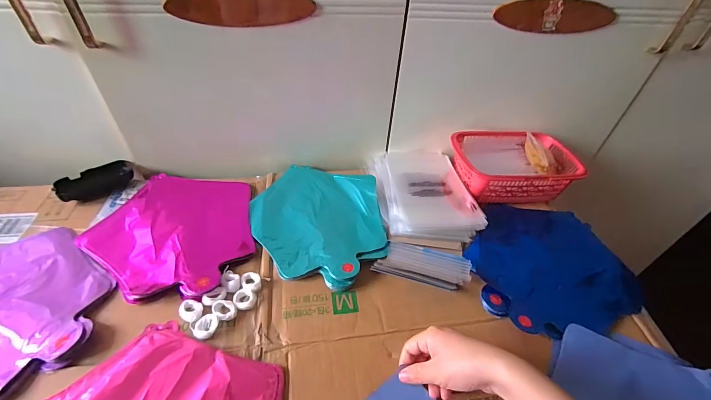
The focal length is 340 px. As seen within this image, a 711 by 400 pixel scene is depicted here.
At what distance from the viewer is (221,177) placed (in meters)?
0.665

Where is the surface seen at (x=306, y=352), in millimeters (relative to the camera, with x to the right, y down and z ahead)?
(-59, 182, 409)

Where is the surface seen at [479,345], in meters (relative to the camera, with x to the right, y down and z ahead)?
(0.122, 0.143, 0.336)

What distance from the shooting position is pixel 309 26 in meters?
0.672

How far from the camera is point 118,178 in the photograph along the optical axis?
628 mm

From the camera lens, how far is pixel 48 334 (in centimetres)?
40.0

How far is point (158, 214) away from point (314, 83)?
1.263ft

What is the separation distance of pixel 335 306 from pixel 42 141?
3.334ft

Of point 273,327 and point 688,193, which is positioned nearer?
point 273,327

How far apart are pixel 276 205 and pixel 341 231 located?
12.6 centimetres

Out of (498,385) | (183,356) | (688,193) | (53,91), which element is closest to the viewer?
(498,385)

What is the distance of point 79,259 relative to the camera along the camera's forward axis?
0.485 m

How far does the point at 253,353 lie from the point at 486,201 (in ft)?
1.469

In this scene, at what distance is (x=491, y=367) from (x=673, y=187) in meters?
1.191

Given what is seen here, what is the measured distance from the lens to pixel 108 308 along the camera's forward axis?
0.437m

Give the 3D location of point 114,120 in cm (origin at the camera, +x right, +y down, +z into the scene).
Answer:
(-39.8, -13.2, 56.6)

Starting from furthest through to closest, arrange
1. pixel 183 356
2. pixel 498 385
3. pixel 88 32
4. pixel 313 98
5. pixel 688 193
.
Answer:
pixel 688 193, pixel 313 98, pixel 88 32, pixel 183 356, pixel 498 385

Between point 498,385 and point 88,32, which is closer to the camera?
point 498,385

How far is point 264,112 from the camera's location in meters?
0.684

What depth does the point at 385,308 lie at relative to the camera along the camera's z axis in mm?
457

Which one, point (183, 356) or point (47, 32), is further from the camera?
point (47, 32)

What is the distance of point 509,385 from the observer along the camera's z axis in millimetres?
312

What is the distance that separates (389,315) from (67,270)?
44.4 cm
